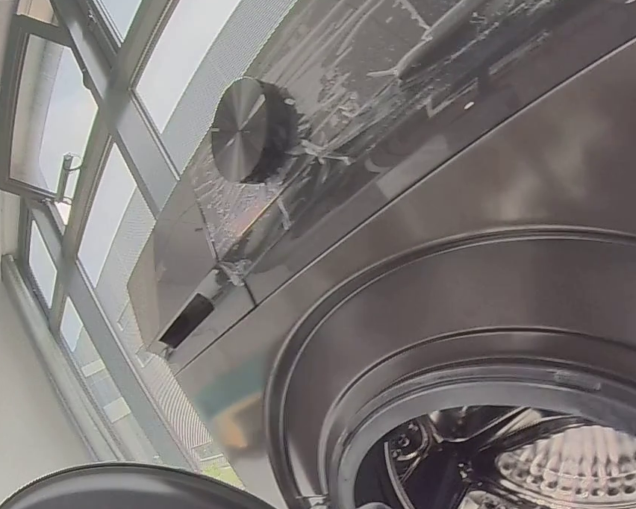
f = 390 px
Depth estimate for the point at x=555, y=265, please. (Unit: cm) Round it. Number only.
15

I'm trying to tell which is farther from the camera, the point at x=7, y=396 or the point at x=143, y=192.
point at x=7, y=396

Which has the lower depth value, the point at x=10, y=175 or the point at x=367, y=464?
point at x=367, y=464

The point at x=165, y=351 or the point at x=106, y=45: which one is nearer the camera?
point at x=165, y=351

